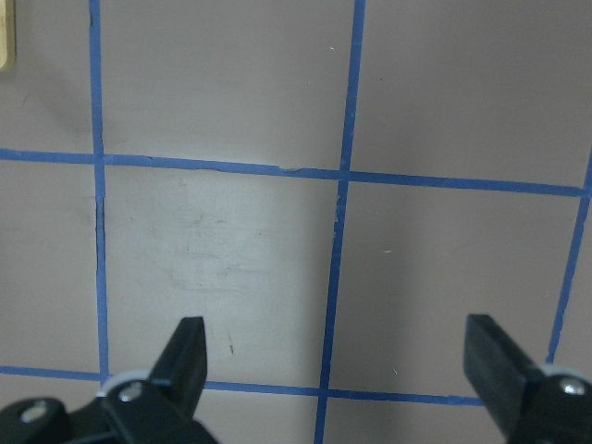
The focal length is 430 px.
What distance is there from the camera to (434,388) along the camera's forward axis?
0.471m

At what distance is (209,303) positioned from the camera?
17.80 inches

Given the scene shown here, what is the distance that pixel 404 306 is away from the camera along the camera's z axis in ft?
1.482

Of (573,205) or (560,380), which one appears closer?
(560,380)

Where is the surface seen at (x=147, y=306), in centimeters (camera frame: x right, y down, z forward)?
(-16.4, 9.0, 45.3)

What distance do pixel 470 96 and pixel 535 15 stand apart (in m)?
0.090

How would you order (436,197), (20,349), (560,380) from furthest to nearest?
(20,349), (436,197), (560,380)

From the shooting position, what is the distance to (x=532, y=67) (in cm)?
40.2

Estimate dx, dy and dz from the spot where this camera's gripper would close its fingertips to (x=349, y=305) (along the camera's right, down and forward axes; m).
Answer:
(0.036, 0.050, 0.293)

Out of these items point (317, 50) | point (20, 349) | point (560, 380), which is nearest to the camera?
point (560, 380)

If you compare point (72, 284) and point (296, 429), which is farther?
point (296, 429)

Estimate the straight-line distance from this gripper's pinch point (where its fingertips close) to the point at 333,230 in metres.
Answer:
0.278

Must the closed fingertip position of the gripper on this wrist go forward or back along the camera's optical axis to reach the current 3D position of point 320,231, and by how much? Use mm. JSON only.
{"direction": "forward", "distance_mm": 276}

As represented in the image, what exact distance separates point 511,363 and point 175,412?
84 mm

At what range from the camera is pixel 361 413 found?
47.8cm

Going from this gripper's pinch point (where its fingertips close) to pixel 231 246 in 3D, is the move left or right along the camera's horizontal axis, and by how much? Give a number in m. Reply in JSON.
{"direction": "left", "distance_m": 0.084}

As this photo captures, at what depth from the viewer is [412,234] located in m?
0.436

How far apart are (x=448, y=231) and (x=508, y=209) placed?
0.062m

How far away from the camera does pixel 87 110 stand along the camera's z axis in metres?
0.412

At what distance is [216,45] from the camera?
40.0 centimetres

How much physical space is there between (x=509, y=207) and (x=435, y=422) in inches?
9.81

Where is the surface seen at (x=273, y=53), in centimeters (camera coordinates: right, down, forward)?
(-2.8, -15.5, 40.1)

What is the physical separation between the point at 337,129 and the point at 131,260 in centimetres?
24.6

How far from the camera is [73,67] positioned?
40.4 cm

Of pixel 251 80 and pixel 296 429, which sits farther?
pixel 296 429

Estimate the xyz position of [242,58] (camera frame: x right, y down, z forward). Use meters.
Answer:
(-0.056, -0.150, 0.402)

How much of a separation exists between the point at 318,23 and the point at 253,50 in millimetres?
64
